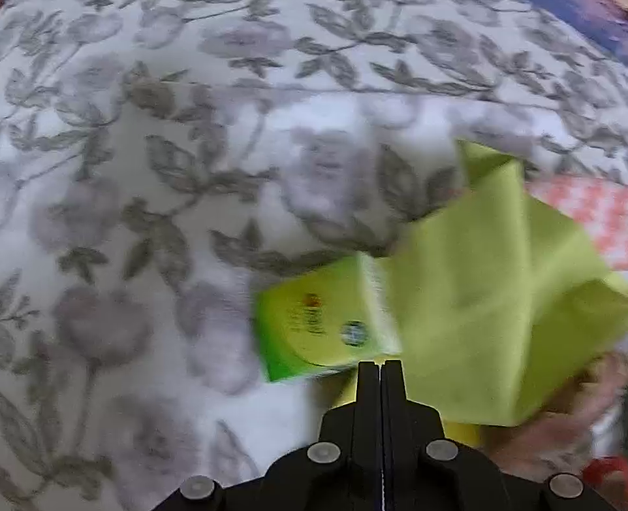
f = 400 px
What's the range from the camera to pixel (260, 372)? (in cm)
Somewhere near 20 cm.
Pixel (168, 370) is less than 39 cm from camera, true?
Yep.
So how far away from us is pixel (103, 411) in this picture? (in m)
The depth is 0.19 m.
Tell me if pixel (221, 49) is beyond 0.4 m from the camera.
Nope.
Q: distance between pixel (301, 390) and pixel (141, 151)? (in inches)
Best guess: 7 in.
